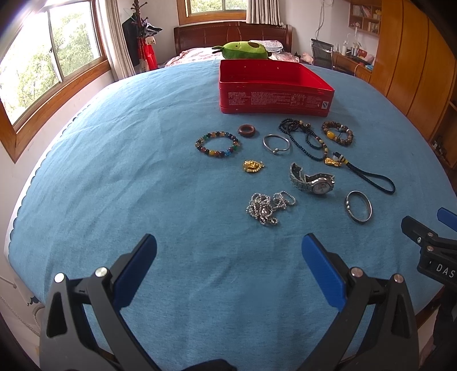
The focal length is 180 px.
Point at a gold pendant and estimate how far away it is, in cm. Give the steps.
Position in the image: (250, 166)
Opposite edges: (242, 166), (264, 166)
Span in pixels = 264 - 242 = 22 px
True span ≈ 3.2 cm
Distance = focal length × true span / span in pixels = 180 × 3.2 / 22 = 26.2 cm
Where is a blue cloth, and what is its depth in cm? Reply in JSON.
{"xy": [229, 287], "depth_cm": 16.0}
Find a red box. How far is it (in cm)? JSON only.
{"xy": [251, 85], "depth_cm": 29.0}
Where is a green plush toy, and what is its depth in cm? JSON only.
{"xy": [237, 49], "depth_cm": 52.6}
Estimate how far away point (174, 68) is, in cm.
64.2
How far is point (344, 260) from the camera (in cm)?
16.5
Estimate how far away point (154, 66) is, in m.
1.80
